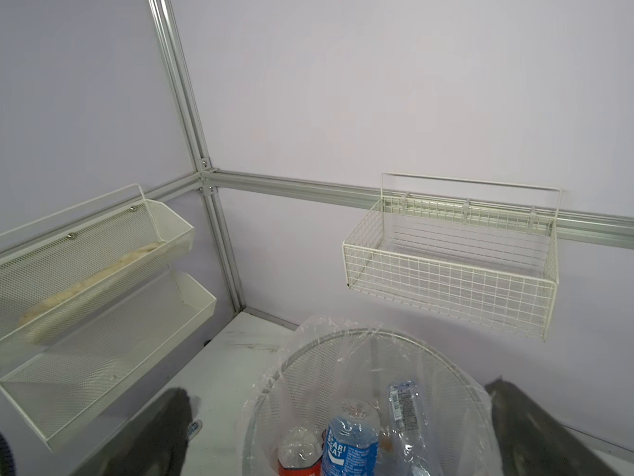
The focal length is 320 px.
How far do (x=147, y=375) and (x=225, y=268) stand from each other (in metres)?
0.299

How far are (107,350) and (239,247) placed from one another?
35.8cm

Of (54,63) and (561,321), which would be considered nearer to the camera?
(561,321)

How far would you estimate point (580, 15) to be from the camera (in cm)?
33.3

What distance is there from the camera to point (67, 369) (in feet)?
2.068

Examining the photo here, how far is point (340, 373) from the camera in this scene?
47.6 cm

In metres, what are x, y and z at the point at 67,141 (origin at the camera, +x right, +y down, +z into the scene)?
(-0.447, -0.164, 0.591)

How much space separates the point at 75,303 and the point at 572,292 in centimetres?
76.1

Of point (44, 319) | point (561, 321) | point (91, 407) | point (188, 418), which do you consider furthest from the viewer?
point (91, 407)

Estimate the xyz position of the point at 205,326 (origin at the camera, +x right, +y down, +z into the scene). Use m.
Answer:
(-0.311, 0.231, 0.931)

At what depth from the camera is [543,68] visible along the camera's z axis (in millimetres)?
371

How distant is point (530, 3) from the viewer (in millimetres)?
351

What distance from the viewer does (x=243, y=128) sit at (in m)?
0.694

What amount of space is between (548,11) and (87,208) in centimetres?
79.5

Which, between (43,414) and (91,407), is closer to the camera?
(91,407)

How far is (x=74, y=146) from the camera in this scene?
60.1 centimetres

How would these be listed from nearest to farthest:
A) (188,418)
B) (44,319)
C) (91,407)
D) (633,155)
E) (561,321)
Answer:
(188,418) < (633,155) < (44,319) < (561,321) < (91,407)

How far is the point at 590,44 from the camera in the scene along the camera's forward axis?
33.9cm

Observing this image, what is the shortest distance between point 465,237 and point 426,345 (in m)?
0.199

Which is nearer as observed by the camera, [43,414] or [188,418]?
[188,418]

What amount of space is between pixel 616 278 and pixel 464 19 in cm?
40.4

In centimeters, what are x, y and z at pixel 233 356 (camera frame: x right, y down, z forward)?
(-20.8, 27.8, 83.2)

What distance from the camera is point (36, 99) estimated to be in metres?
0.546
